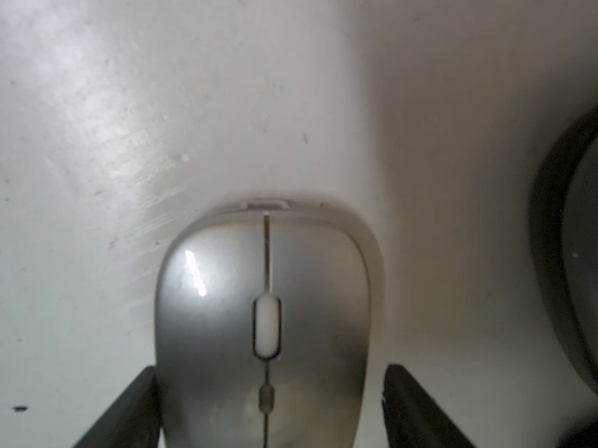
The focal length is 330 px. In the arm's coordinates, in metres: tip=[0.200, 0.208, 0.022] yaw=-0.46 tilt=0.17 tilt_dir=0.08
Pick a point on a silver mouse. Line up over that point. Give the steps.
Silver mouse: pixel (262, 319)
Where the gripper would land: (268, 389)
Gap right in the picture: about -0.003 m
Gap up in the picture: about 0.028 m
Picture right, in the arm's axes = (cos(yaw), sin(yaw)) = (cos(-0.46), sin(-0.46)) = (0.896, -0.444)
Picture up, in the arm's axes = (-sin(yaw), cos(yaw)) = (0.444, 0.896)
Move = gap right * picture right + gap up * picture up = -0.003 * (0.896, -0.444) + 0.028 * (0.444, 0.896) = (0.010, 0.026) m
Target = tip + move = (0.200, 0.208) + (0.010, 0.026) = (0.210, 0.234) m
Length of the move = sqrt(0.010^2 + 0.026^2) = 0.028 m
Lined up before the move (within 0.02 m)? 0.028 >= 0.02, so no
